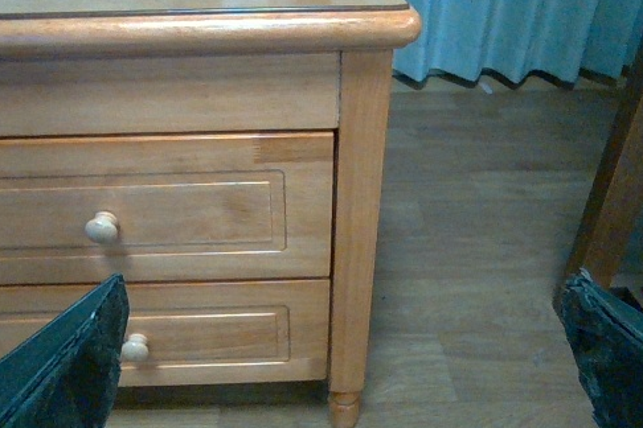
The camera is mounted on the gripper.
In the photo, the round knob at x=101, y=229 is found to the left of the gripper.
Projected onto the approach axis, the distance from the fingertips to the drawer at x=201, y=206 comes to 28.2 centimeters.
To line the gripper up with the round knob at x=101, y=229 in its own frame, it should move 16.0 centimeters left and 18.0 centimeters down.
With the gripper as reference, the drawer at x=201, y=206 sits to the left.
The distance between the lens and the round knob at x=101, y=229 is 41.7 centimeters.
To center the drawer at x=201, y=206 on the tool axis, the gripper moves 8.2 centimeters left and 17.1 centimeters down.
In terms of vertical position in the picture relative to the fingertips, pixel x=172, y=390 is further down.
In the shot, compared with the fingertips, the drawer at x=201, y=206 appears higher.
